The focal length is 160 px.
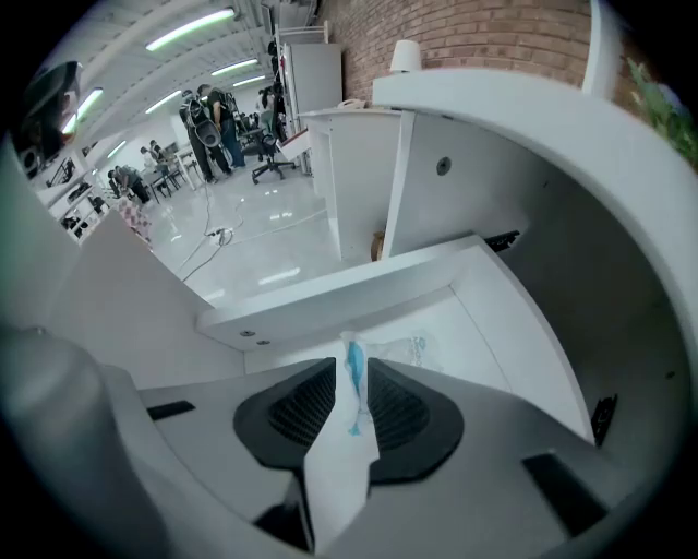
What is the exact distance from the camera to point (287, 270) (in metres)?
0.946

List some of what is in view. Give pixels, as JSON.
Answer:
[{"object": "drawer", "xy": [513, 318]}]

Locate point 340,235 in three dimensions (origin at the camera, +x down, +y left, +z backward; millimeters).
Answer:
(-224, 56, -839)

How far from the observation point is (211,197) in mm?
1741

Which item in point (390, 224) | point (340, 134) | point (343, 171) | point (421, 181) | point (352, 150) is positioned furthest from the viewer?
point (343, 171)

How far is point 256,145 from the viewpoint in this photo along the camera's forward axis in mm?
1503

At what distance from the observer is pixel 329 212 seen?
40.90 inches

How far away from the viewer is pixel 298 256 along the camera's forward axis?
1009mm

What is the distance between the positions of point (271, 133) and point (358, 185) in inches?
74.58

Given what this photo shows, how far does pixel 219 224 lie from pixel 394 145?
1616mm

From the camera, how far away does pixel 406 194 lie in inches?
4.53

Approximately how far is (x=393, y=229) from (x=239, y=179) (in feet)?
9.707

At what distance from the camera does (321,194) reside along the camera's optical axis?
4.762 ft

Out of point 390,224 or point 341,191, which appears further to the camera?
point 341,191

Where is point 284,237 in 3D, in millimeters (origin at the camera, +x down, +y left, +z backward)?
(-296, 487, -1124)

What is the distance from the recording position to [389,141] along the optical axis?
1.751 feet

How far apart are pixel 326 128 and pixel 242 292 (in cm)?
90.9

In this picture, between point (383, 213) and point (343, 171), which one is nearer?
point (343, 171)
